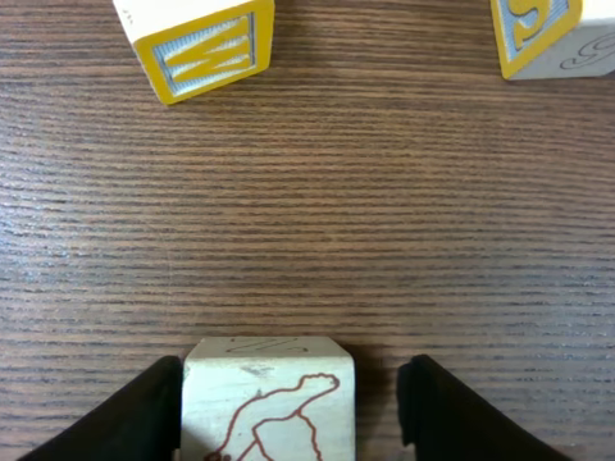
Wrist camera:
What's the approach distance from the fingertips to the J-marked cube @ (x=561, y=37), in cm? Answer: 3.3 cm.
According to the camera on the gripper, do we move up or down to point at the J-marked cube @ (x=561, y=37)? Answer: Up.
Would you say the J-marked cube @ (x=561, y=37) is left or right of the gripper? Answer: Right.
